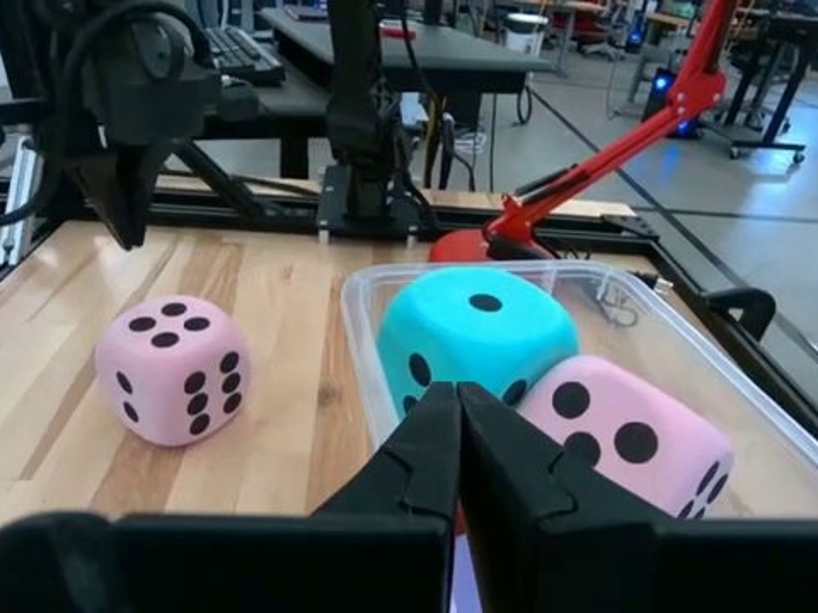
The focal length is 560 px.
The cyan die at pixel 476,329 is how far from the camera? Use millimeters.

262 mm.

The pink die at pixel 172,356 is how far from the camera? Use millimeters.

353 mm.

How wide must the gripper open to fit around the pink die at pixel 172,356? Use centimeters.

9.7 cm.

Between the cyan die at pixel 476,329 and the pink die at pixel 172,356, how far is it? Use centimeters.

20.4 cm.

